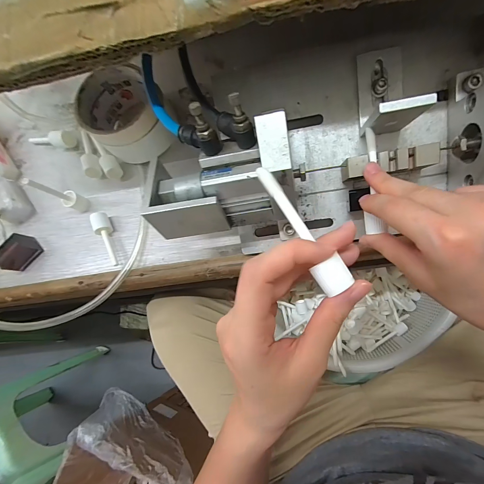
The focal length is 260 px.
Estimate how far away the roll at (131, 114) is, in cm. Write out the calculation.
Opposite edges: (96, 70), (143, 163)
Actual size ≈ 11.6 cm
Size in pixels = sqrt((143 - 96)^2 + (163 - 70)^2) = 104 px
Distance = focal length * actual size / size in pixels = 260 * 11.6 / 104 = 29.0 cm
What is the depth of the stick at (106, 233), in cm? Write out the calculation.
Opposite edges: (96, 211), (117, 266)
Actual size ≈ 6.7 cm
Size in pixels = sqrt((117 - 96)^2 + (266 - 211)^2) = 59 px
Distance = focal length * actual size / size in pixels = 260 * 6.7 / 59 = 29.5 cm
